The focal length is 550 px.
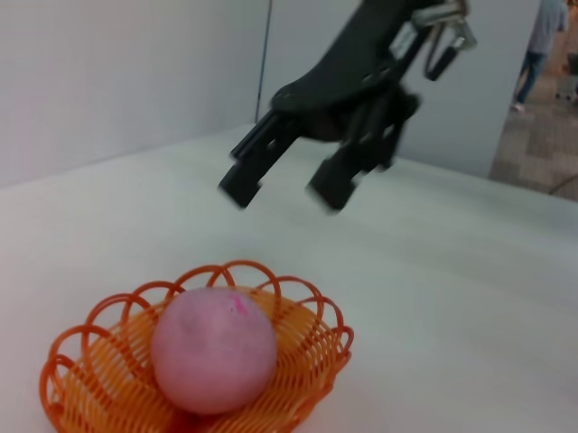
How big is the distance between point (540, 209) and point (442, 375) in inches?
16.14

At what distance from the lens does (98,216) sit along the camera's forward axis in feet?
1.530

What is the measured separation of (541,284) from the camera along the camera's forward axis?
471 millimetres

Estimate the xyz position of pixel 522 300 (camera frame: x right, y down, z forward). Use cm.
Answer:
(18.8, 6.5, 43.7)

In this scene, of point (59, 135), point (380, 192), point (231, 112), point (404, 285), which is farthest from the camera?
point (231, 112)

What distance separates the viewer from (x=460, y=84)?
29.30 inches

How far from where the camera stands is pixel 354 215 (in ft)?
1.830

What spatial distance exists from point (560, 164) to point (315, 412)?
9.600 feet

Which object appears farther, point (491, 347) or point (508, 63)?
point (508, 63)

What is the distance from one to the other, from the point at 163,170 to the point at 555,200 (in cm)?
49.3

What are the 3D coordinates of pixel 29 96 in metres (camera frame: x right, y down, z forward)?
(-0.218, -0.105, 0.477)

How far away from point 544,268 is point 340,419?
12.09 inches

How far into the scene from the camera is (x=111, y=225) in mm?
453

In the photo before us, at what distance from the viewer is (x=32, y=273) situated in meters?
0.368

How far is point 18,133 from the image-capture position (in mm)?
480

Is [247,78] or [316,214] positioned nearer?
[316,214]

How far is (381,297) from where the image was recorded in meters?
0.408

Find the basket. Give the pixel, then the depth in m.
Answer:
(302, 365), 0.288 m
